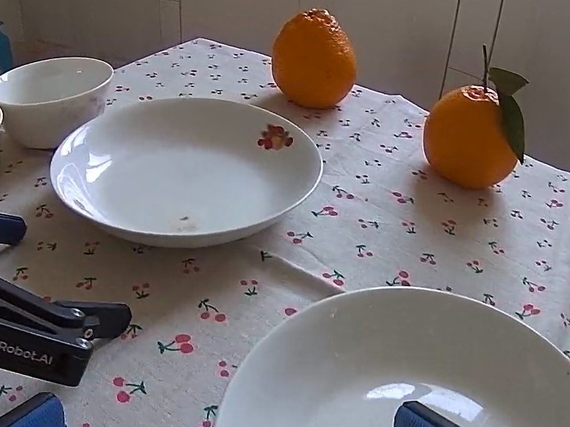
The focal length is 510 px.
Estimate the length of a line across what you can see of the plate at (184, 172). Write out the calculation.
Real size ≈ 17.9 cm
Edges: (51, 172), (321, 172)
Size in the image = 321 − 51 = 270 px
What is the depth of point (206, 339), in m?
0.265
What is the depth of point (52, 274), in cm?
29.9
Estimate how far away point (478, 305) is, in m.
0.227
